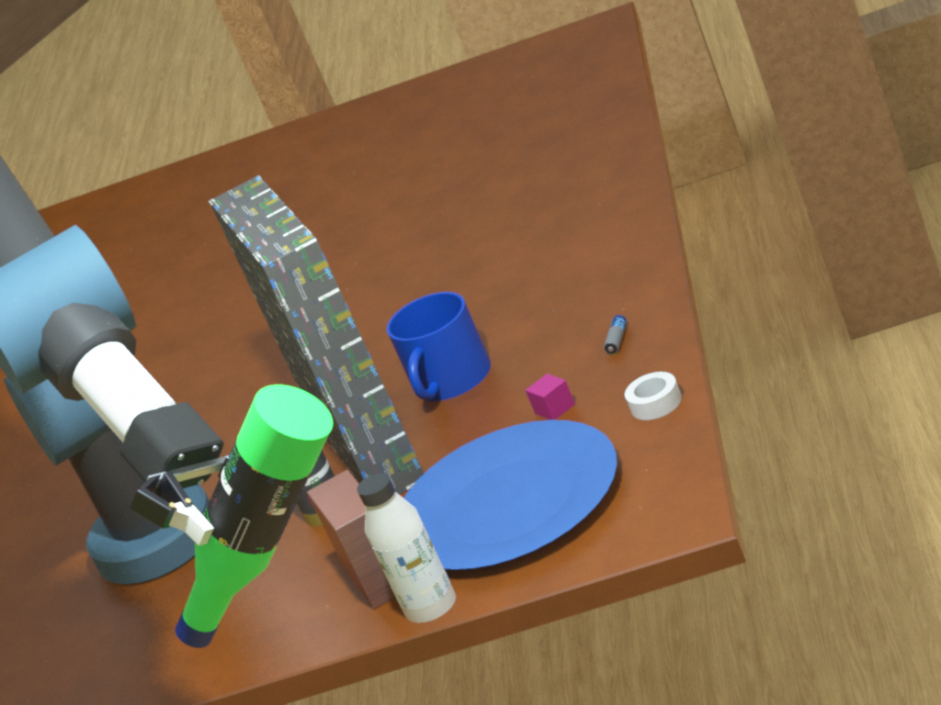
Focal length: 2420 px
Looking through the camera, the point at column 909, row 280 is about 3.54m away.
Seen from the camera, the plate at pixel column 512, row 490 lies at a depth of 2.22m.
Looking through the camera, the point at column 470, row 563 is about 2.13m away.
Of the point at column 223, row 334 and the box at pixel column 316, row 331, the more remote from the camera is the point at column 223, row 334.
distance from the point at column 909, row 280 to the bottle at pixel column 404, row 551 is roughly 1.65m
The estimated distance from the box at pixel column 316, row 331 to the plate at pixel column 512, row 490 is 0.23m.
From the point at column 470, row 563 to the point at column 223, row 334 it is 0.68m.
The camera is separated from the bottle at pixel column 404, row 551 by 2.07m.
